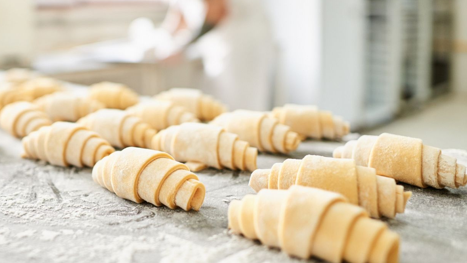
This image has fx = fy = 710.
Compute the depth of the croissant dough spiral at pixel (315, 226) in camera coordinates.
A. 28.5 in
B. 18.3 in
B.

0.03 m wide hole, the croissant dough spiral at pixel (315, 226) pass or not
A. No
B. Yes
A.

